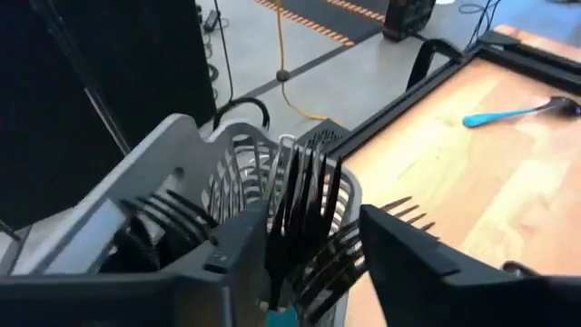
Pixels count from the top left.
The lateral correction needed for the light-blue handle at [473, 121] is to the right.
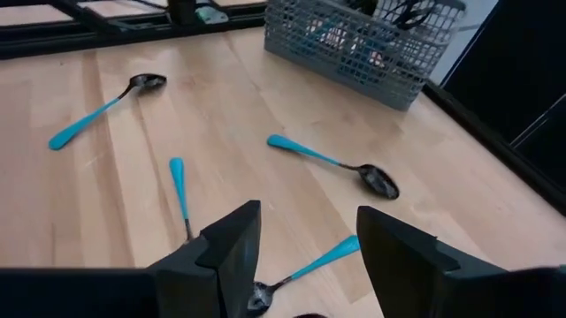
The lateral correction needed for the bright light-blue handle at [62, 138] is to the left.
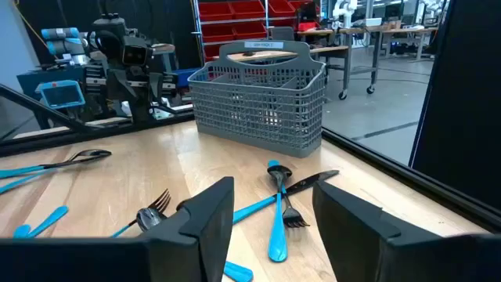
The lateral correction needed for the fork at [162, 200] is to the left.
